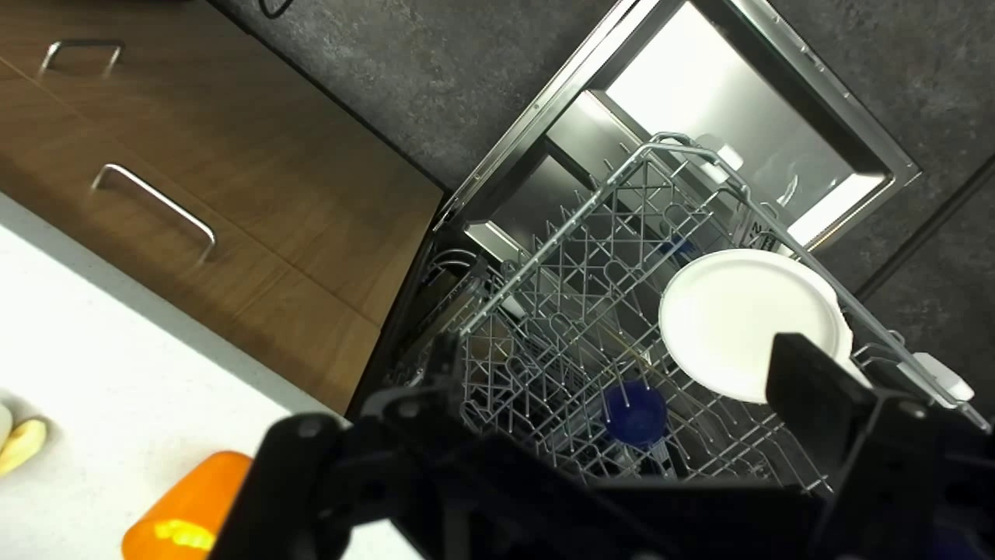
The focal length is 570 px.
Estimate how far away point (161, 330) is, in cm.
40.9
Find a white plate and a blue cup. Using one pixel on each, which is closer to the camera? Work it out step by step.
White plate: pixel (742, 319), depth ≈ 58.6 cm
Blue cup: pixel (637, 414), depth ≈ 69.5 cm
Depths: 58.6 < 69.5
Closer: white plate
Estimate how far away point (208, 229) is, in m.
0.502
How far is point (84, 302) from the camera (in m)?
0.401
